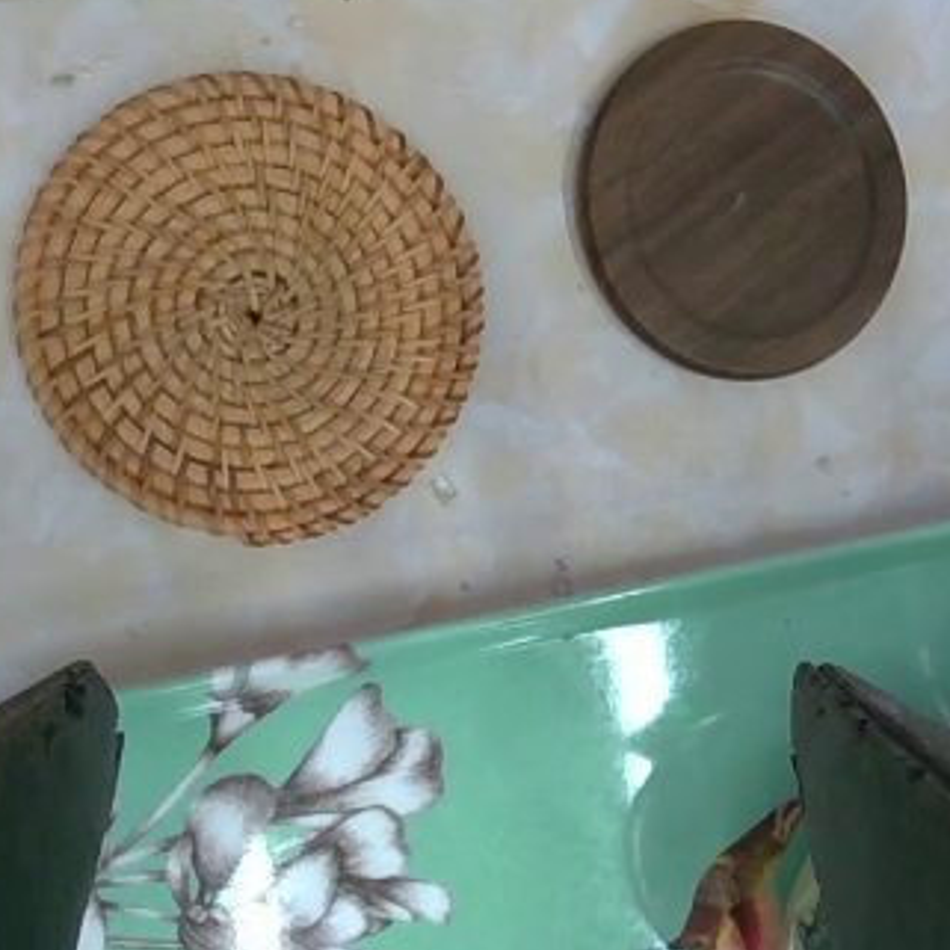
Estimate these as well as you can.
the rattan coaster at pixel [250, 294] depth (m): 0.27
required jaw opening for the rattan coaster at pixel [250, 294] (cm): 11
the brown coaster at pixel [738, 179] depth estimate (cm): 29
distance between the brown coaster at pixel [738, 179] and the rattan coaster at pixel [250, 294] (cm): 13
